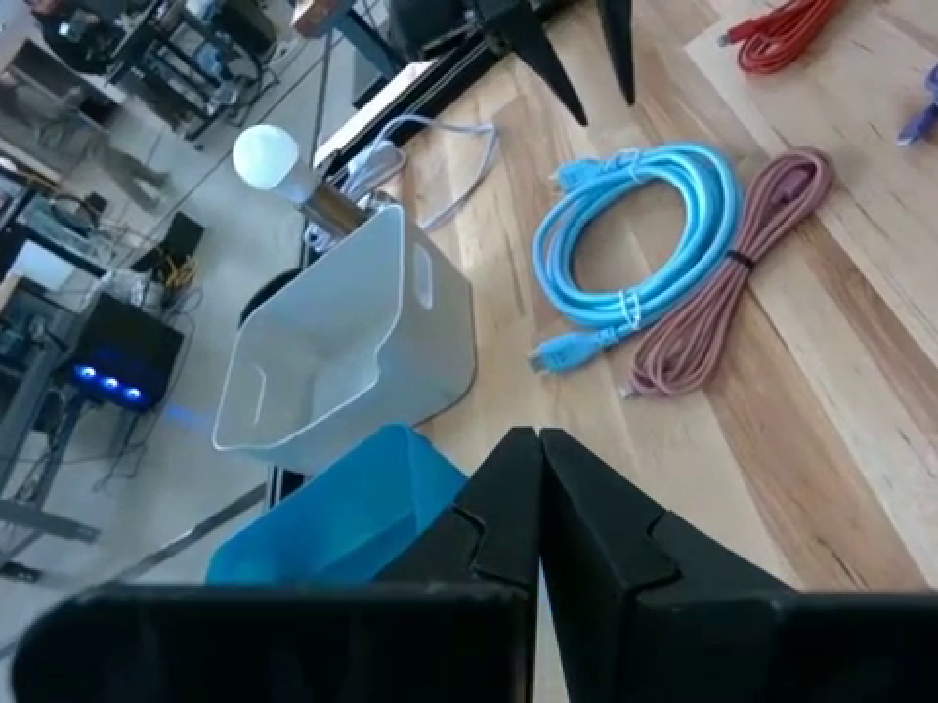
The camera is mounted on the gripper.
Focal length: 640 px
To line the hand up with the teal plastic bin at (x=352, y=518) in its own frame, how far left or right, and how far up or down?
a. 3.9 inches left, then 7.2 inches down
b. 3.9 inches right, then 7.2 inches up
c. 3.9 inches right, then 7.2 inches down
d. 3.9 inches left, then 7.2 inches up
a
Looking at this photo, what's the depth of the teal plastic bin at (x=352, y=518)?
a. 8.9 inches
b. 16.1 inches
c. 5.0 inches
b
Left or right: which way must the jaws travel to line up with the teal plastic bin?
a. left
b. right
a
